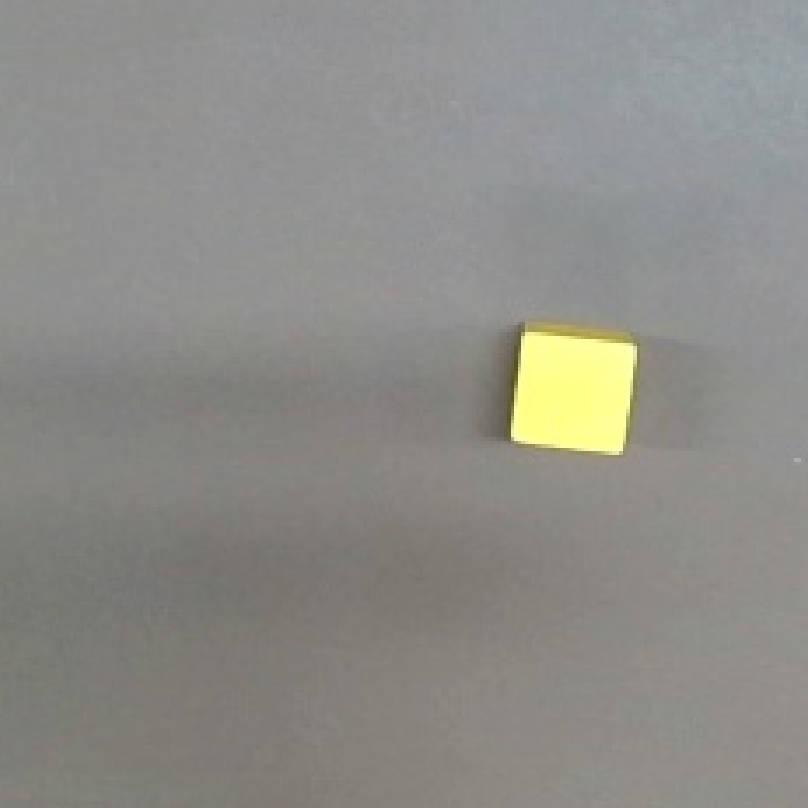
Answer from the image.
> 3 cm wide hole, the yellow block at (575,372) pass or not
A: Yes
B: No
B: No
